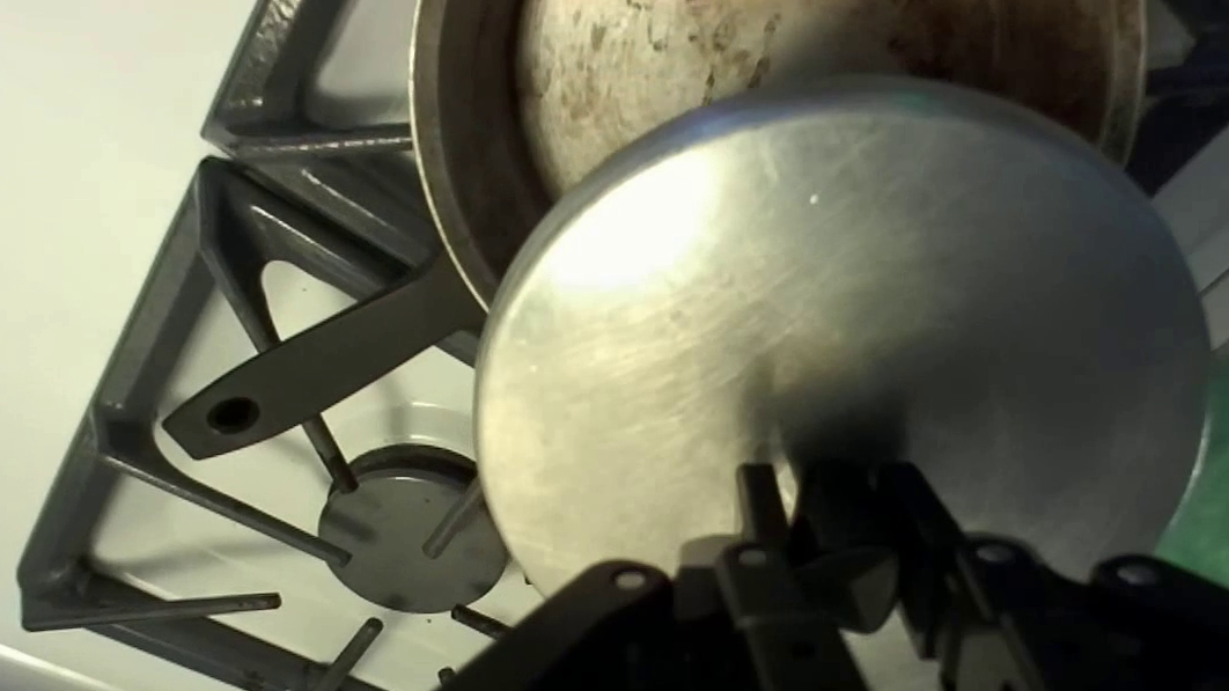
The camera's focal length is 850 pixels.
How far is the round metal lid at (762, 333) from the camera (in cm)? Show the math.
Real size ≈ 13.1 cm
Edge pixels: (485, 340), (1202, 322)
Size in pixels = √((1202 - 485)² + (340 - 322)²) = 717 px
Depth = focal length × real size / size in pixels = 850 × 13.1 / 717 = 15.5 cm
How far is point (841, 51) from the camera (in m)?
0.235
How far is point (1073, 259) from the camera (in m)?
0.148
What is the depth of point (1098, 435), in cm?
16.7
